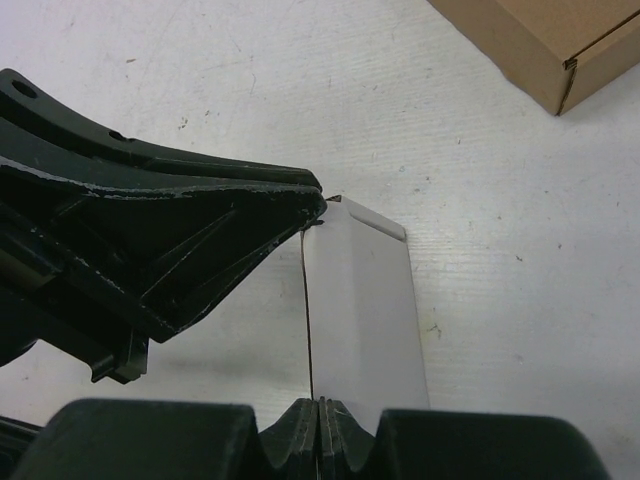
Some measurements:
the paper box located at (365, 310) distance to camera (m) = 0.18
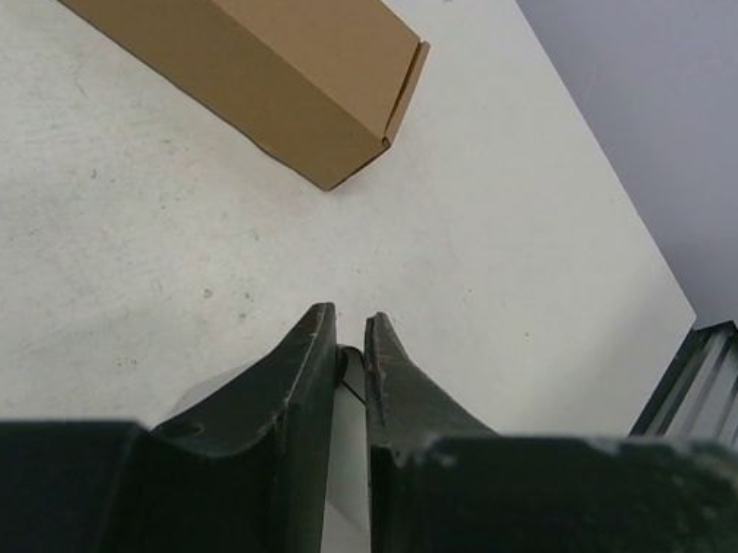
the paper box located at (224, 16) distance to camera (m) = 0.23
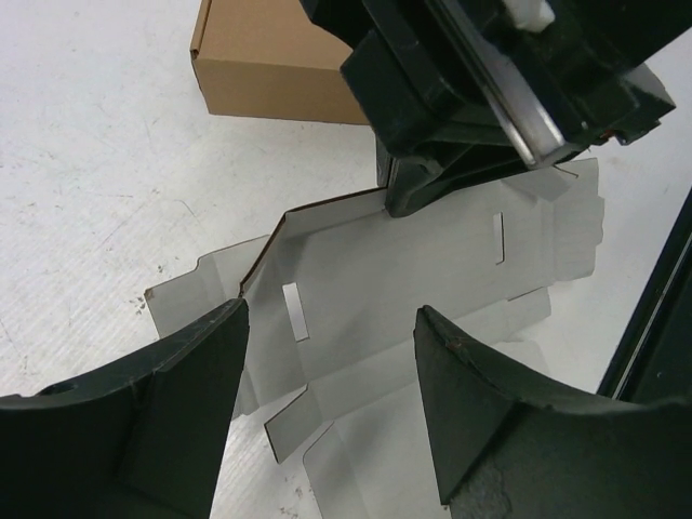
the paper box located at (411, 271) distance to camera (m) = 0.22
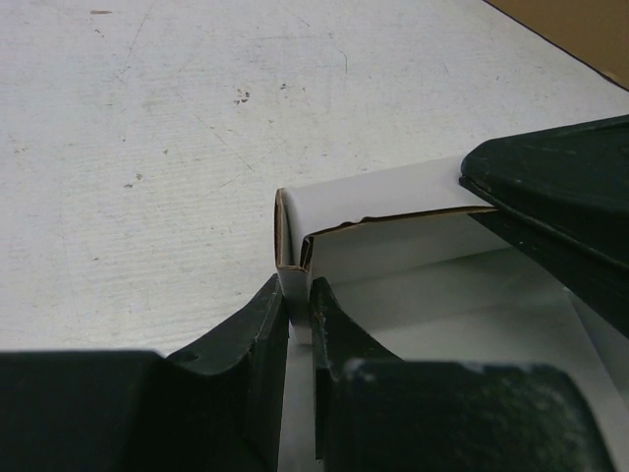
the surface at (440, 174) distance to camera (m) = 0.12
